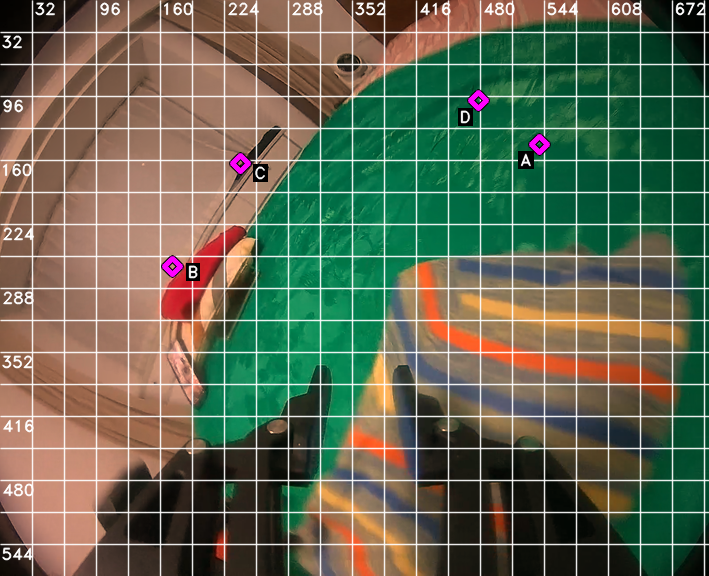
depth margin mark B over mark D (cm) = 158.5
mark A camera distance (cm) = 18.5
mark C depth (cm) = 198.0
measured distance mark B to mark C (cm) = 105.1
